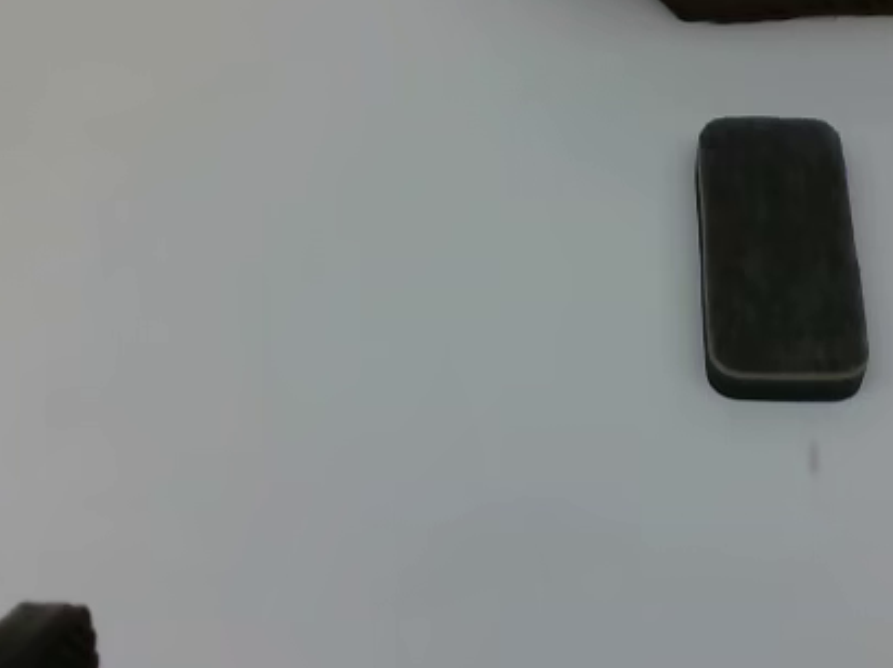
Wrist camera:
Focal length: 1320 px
Prompt: Estimate how far from the lens the eraser is. Give it in centimeters. Answer in JSON.
Response: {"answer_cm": 43.9}

Prompt: What does the eraser measure across in centimeters? Answer in JSON.
Response: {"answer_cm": 5.1}

